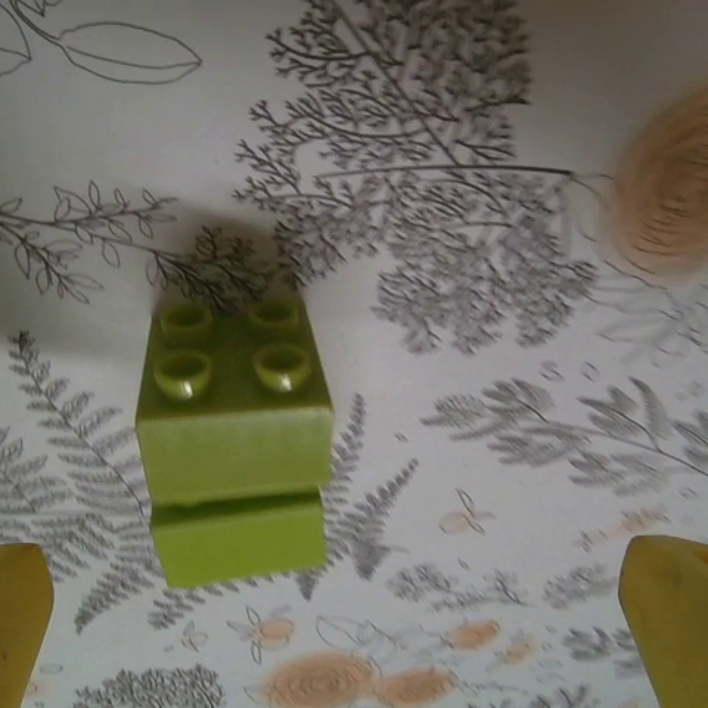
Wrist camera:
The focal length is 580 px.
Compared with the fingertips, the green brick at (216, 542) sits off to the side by 2.2 centimetres left.
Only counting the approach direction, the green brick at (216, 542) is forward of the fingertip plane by 1.1 centimetres.
